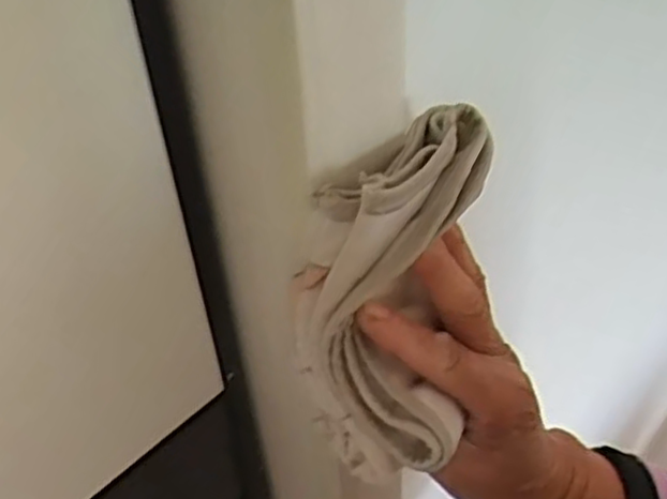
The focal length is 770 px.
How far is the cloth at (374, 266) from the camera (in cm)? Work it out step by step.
Endpoints: (421, 113), (381, 481)
Physical size ≈ 14.6 cm
Apparent size = √((421 - 381)² + (481 - 113)²) = 370 px
Distance = focal length · physical size / apparent size = 770 · 14.6 / 370 = 30.4 cm
